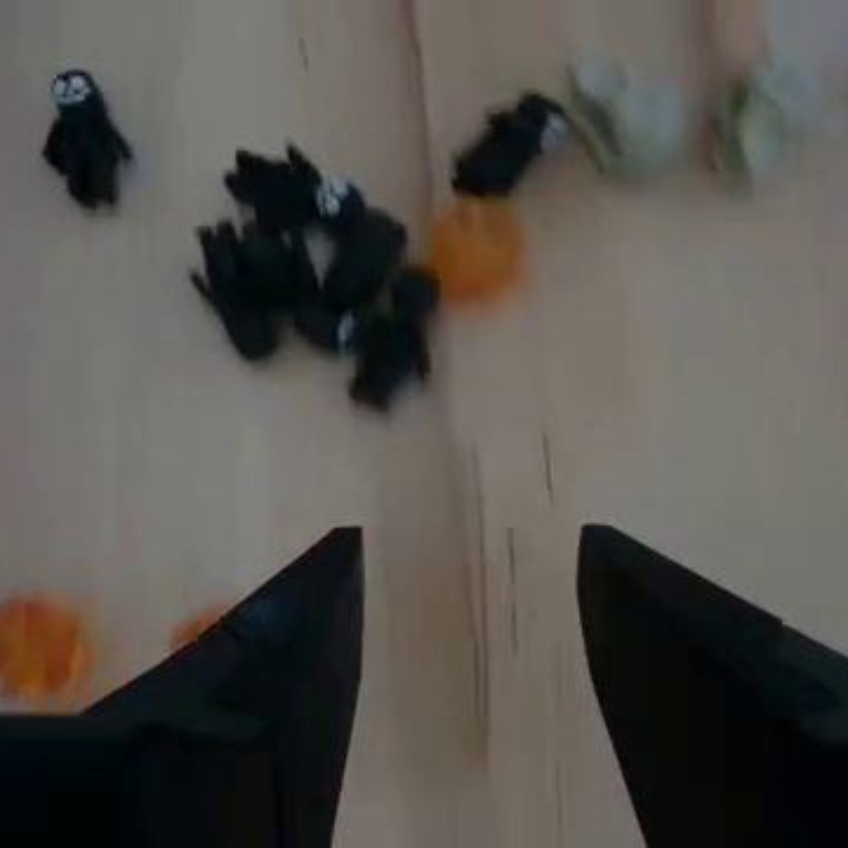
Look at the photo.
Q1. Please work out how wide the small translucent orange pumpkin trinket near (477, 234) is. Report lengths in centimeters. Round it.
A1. Approximately 2 cm

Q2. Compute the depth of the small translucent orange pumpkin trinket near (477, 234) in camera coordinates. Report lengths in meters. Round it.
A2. Approximately 0.18 m

